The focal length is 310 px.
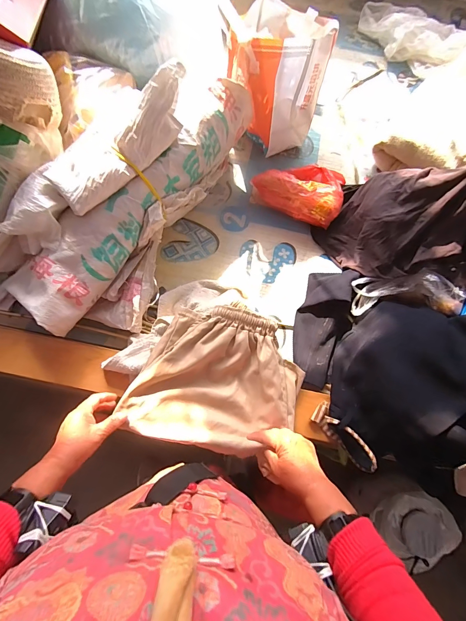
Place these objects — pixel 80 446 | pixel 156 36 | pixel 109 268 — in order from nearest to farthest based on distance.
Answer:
pixel 80 446, pixel 109 268, pixel 156 36

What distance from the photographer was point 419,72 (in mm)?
1078

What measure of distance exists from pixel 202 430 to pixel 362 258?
53.1cm

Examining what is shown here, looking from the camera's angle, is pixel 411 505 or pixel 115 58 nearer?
pixel 115 58

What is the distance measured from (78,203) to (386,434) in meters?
0.73

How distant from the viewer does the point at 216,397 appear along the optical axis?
1.872 ft

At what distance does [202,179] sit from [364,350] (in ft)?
1.78

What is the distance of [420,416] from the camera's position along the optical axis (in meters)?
0.54

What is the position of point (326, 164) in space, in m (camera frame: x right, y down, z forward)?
(0.284, -0.441, 0.927)

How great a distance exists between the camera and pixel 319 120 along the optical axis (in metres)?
1.00

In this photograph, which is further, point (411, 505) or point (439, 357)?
point (411, 505)

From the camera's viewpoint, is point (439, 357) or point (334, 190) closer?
point (439, 357)

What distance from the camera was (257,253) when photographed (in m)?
0.80

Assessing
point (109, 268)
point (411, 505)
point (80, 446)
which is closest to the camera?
point (80, 446)

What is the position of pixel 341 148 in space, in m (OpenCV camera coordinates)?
(0.334, -0.498, 0.943)

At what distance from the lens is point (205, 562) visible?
0.795ft

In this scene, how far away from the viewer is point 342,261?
78.8 centimetres

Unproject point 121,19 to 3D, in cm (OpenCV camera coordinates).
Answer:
(-26.6, -69.3, 73.1)

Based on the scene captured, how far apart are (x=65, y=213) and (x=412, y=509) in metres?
1.20

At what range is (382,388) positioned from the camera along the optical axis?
0.59 metres

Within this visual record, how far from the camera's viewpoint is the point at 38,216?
0.57m

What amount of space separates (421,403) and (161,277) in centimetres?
60.5

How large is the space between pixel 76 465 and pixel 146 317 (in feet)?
1.05
